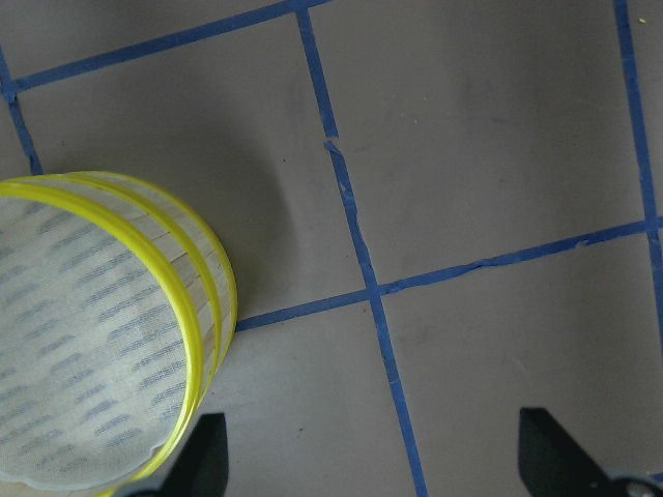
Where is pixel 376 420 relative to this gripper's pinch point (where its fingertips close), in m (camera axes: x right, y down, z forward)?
(0.027, 0.098, 0.275)

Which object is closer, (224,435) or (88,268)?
(224,435)

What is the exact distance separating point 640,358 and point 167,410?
1.296 ft

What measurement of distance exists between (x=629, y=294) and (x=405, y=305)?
190 mm

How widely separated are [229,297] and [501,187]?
238 millimetres

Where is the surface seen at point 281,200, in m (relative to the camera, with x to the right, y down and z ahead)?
(-0.043, -0.040, 0.398)

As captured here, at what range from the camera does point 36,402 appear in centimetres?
34.0

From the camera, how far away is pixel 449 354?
42.2cm

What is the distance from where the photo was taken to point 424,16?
1.211 ft

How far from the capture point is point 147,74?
38.0 cm

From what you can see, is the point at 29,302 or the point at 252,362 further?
the point at 252,362

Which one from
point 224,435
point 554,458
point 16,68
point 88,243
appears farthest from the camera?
point 16,68

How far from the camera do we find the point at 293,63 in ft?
1.238

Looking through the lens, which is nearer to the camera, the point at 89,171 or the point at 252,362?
the point at 89,171

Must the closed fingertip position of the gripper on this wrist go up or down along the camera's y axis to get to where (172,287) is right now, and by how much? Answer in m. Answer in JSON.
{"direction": "up", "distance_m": 0.035}

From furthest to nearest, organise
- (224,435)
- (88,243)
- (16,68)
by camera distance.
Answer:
(16,68) > (88,243) > (224,435)

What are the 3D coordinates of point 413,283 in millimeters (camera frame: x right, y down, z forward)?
(68, 29, 410)

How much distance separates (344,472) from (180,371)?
202 millimetres

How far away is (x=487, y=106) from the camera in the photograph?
0.381 meters

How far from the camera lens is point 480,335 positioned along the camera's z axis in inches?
16.46

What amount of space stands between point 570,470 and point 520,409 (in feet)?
1.139

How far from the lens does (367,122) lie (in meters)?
0.385

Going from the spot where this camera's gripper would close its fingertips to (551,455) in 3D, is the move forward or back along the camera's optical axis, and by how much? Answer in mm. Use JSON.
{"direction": "back", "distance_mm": 36}

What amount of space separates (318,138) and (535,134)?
0.568 feet

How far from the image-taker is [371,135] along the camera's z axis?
38.7 cm

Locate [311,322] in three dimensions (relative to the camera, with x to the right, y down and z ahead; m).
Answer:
(-0.019, 0.064, 0.418)

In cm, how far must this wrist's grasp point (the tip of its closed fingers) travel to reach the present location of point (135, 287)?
22.1
